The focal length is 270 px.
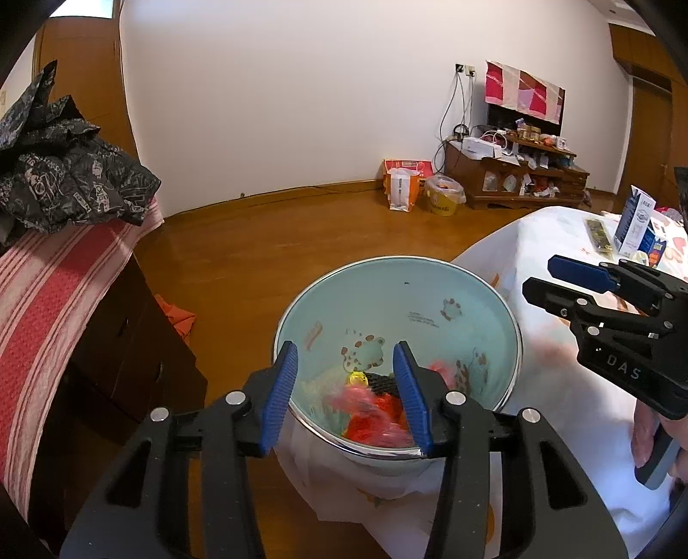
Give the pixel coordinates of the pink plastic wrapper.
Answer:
(366,404)

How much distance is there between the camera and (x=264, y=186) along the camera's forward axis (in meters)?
1.856

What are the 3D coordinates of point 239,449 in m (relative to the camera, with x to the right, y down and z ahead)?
(-0.029, 0.046, 0.058)

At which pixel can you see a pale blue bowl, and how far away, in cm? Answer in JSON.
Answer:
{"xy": [400, 274], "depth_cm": 31.1}

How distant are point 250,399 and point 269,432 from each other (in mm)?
13

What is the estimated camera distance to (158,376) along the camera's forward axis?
19.77 inches

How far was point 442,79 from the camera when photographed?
1.422m

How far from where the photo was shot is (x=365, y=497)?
334mm

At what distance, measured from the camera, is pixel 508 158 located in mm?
1397

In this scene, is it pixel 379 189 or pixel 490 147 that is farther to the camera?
pixel 379 189

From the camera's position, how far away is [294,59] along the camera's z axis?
1256mm

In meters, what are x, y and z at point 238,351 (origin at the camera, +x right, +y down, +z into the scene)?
(-0.404, 0.261, 0.932)

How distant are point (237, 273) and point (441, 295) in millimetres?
1196

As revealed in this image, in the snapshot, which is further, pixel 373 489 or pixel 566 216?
pixel 566 216

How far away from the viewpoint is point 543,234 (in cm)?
31.4

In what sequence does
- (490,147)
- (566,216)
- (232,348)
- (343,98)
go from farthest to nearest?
1. (343,98)
2. (490,147)
3. (232,348)
4. (566,216)

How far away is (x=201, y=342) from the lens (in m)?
0.954

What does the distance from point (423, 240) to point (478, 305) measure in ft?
3.994

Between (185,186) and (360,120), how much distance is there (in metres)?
1.411

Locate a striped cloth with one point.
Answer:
(52,274)
